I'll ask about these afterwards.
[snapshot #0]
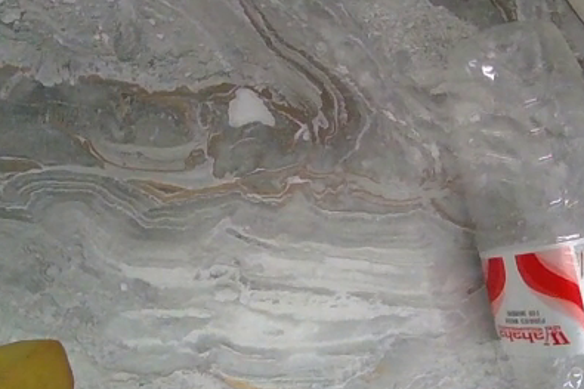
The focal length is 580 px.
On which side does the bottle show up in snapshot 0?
right
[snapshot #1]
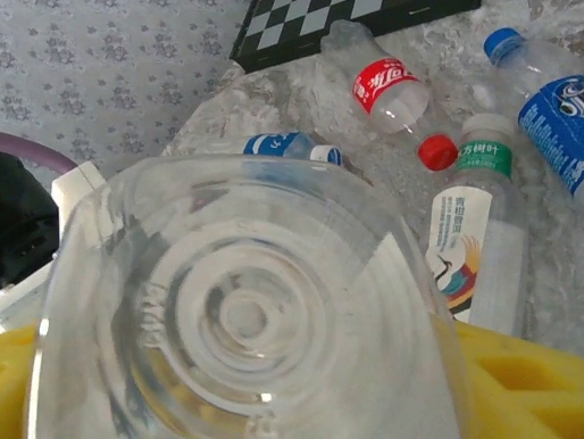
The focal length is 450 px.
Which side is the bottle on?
right
